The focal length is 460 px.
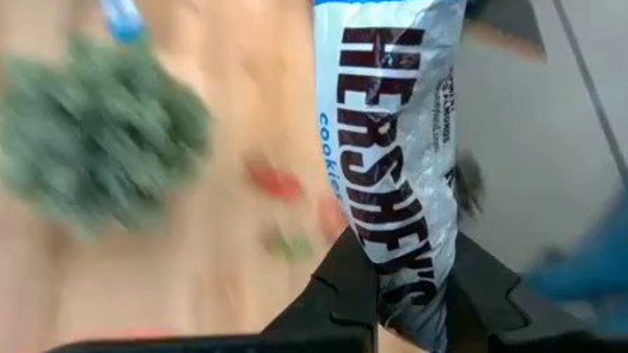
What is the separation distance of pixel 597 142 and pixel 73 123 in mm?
2392

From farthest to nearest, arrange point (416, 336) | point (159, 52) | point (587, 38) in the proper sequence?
point (587, 38), point (159, 52), point (416, 336)

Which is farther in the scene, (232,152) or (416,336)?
(232,152)

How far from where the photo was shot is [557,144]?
1995 mm

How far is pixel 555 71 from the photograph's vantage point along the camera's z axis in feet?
7.402

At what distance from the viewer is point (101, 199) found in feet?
1.041

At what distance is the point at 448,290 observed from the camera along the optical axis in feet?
0.244

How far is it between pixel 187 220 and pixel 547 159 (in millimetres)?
1895

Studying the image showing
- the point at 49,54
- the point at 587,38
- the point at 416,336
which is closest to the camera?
the point at 416,336

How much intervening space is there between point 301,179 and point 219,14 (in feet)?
0.737

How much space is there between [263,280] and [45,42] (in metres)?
0.308

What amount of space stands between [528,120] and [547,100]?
0.223m

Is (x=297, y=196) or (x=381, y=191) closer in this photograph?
(x=381, y=191)

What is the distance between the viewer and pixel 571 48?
2.411m

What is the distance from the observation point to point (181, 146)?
34.2 cm

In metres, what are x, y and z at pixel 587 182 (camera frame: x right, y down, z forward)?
(1.252, 0.028, 1.952)

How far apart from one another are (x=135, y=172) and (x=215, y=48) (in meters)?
0.253

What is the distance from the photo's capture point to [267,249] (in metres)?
0.439

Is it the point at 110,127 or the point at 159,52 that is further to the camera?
the point at 159,52

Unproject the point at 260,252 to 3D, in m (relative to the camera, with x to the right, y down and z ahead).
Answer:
(-0.048, 0.071, 0.435)

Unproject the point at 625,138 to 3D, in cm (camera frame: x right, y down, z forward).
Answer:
(163.7, -19.7, 221.0)

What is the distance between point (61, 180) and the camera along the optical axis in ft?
0.989

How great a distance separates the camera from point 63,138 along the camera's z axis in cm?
30.2
